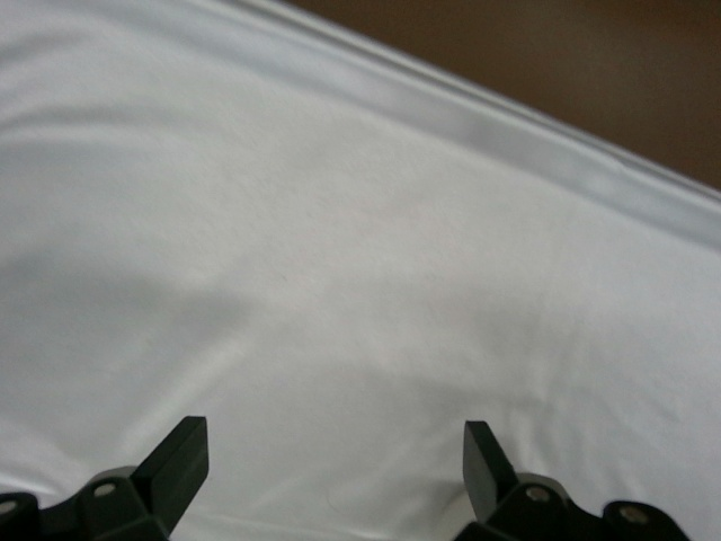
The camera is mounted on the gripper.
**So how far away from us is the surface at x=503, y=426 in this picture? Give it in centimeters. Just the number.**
34.5

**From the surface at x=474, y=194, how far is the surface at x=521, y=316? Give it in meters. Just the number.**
0.100

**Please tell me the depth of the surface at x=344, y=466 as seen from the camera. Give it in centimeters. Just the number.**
33.0

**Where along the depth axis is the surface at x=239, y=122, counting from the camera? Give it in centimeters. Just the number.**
29.1

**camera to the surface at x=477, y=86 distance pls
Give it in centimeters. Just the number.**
31.1

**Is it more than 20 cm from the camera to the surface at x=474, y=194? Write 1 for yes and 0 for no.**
1

